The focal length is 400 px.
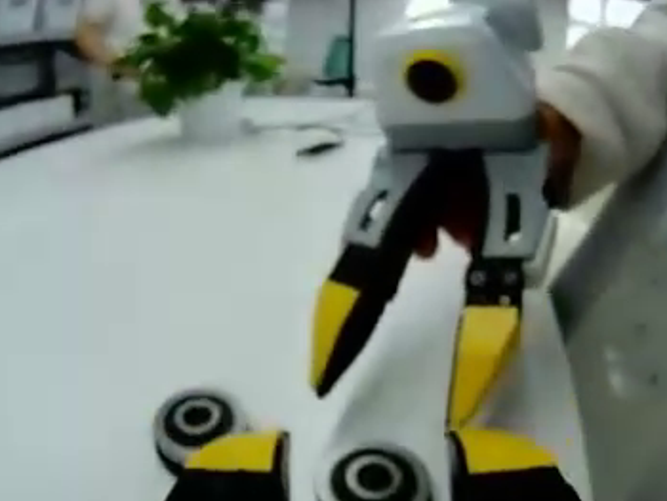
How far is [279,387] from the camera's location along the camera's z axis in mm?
195

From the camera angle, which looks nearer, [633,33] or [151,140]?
[633,33]

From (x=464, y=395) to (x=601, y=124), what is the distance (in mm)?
189

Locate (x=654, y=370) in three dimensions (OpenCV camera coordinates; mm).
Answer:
(188, 73, 176)

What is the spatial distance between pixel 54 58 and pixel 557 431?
3.09m

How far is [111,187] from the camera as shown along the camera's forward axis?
1.696 feet

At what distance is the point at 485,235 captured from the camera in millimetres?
156

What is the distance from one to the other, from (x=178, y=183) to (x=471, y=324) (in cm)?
48.4

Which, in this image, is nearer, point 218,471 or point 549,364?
point 218,471

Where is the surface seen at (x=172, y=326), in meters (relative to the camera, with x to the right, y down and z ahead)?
(-0.101, 0.048, 0.237)

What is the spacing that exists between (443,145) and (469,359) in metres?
0.10

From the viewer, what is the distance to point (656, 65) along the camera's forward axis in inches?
7.50

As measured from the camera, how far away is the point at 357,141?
804 millimetres

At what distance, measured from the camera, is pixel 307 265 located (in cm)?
31.5

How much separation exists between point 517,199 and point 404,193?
0.05 m

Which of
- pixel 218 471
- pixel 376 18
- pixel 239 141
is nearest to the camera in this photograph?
pixel 218 471

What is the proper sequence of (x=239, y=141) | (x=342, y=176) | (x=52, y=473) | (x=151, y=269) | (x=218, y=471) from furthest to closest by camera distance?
(x=239, y=141) → (x=342, y=176) → (x=151, y=269) → (x=52, y=473) → (x=218, y=471)

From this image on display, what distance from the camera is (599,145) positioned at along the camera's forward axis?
203 millimetres

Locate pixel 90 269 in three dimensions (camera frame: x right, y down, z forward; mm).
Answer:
(-206, 17, 298)

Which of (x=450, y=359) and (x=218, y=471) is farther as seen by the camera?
(x=450, y=359)

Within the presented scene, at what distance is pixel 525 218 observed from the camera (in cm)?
15.2

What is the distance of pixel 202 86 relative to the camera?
72.0cm

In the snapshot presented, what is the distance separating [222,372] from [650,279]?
0.896 feet
